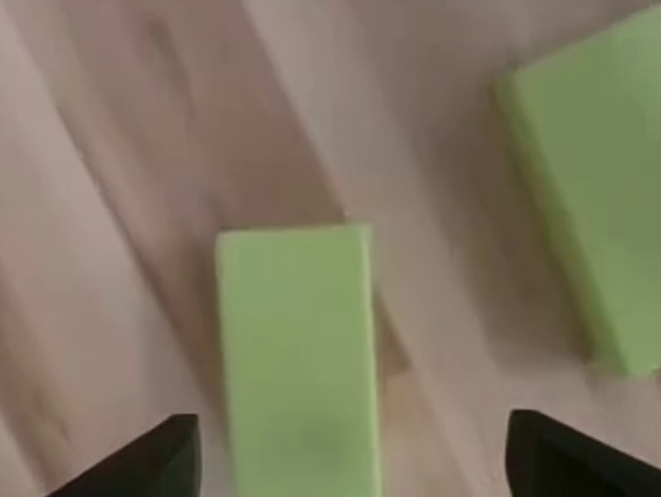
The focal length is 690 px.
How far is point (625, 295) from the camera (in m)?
0.133
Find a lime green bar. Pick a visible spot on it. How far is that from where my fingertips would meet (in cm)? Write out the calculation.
Where the fingertips would meet: pixel (365, 439), depth: about 10.9 cm
Lime green bar: pixel (299, 372), depth: about 13.9 cm
Ahead = object depth - fingertip depth = 13.9 - 10.9 = 3.0 cm
Right of the fingertips: about -1.0 cm
Down from the fingertips: about -0.8 cm
Straight-line distance = sqrt(ahead^2 + right^2 + down^2) = sqrt(3.0^2 + (-1.0)^2 + (-0.8)^2) = 3.3 cm
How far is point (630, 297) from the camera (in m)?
0.133
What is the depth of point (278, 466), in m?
0.143
